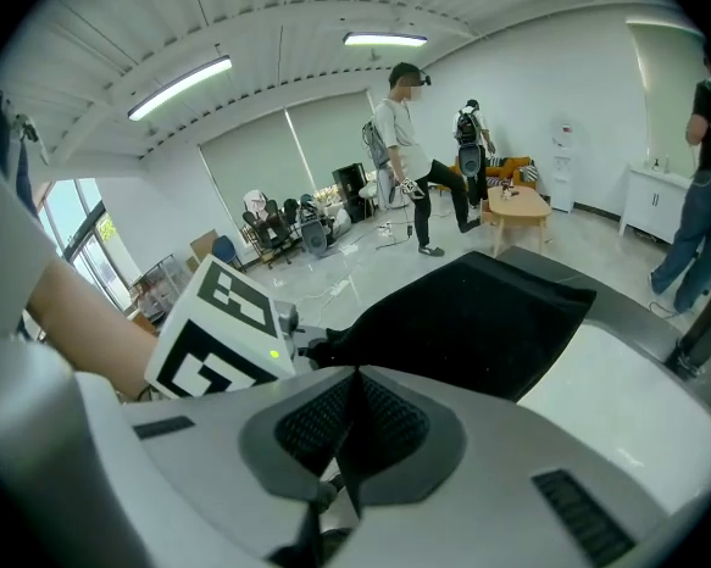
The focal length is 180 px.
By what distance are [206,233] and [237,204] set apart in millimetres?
835

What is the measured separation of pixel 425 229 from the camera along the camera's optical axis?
1704 mm

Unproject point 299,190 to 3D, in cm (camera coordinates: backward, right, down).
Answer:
(-341.3, -115.6, -190.4)

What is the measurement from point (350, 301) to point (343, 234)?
1767 millimetres

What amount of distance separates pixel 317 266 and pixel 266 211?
1.123 metres

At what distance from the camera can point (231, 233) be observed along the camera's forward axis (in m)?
3.167

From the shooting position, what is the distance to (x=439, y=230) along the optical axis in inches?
84.50

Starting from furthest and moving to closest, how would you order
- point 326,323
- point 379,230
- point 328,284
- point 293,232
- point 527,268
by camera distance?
point 293,232 → point 379,230 → point 328,284 → point 326,323 → point 527,268

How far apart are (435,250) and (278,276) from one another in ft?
7.099

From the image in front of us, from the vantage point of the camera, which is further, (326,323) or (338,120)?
(338,120)

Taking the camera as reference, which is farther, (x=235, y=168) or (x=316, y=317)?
(x=235, y=168)

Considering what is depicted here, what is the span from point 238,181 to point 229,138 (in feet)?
2.794

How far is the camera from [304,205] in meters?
2.516

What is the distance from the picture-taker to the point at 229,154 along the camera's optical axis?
2.586 meters

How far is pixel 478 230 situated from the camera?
186.9 cm

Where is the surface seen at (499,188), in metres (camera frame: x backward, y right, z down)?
(-1.521, 1.552, -1.021)

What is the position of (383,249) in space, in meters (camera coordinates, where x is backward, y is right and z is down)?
(-2.242, 0.350, -0.434)

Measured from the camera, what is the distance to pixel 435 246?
6.231ft

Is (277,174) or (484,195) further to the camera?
(277,174)

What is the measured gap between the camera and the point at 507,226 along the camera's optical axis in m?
1.162

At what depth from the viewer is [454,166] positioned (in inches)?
118.89

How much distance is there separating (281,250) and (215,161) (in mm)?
2196

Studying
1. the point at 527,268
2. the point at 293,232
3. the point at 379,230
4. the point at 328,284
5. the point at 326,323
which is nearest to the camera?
the point at 527,268
